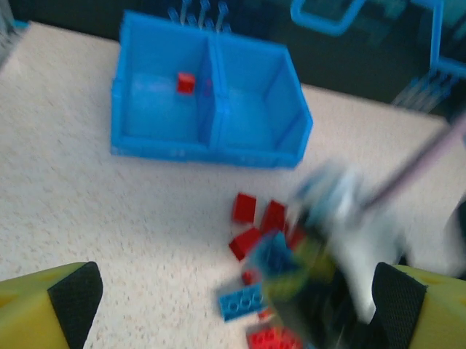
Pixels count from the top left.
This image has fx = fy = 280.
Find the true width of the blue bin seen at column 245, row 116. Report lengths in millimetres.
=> 304 mm
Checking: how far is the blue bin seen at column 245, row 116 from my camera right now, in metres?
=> 0.580 m
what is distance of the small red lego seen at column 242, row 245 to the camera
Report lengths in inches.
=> 15.5 in
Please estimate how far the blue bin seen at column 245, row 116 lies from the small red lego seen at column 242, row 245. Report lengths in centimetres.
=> 28.5 cm
